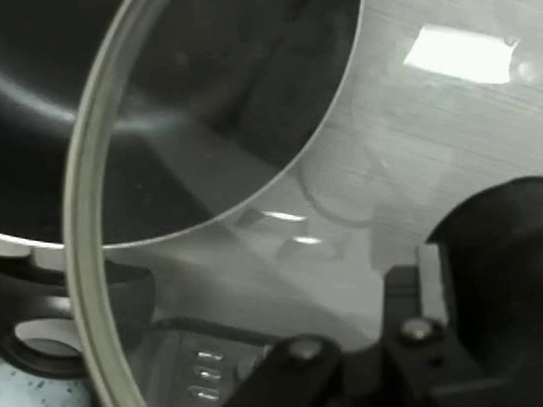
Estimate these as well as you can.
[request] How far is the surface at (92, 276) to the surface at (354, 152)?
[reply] 0.251 m.
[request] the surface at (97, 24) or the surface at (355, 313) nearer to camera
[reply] The surface at (97, 24).
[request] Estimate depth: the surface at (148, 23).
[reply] 0.214 m.
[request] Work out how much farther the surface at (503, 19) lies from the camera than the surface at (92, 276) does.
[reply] 0.181 m.
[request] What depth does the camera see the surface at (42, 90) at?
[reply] 0.448 m.
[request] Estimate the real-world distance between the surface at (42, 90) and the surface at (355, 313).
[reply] 0.240 m.
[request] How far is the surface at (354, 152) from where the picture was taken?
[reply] 0.453 m.
